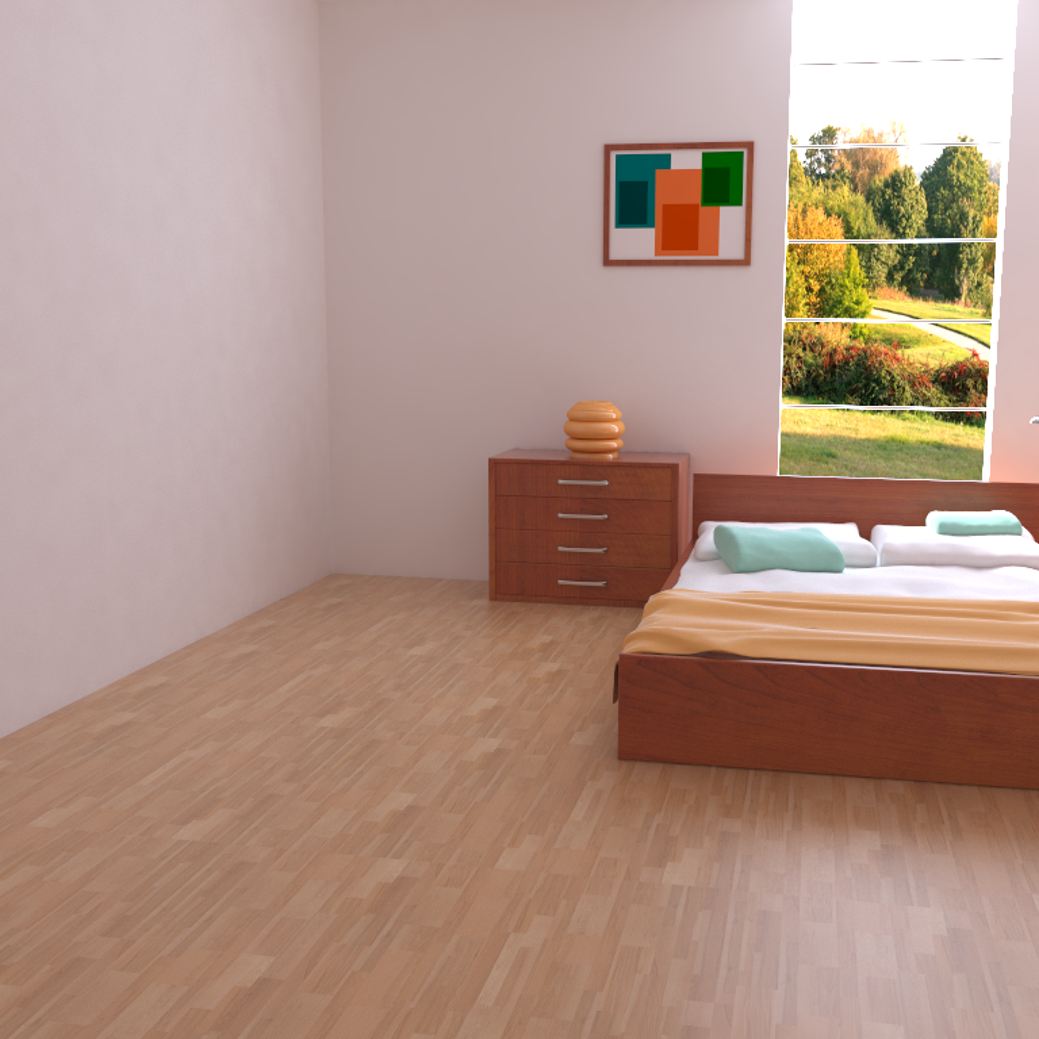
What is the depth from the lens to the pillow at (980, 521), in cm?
469.2
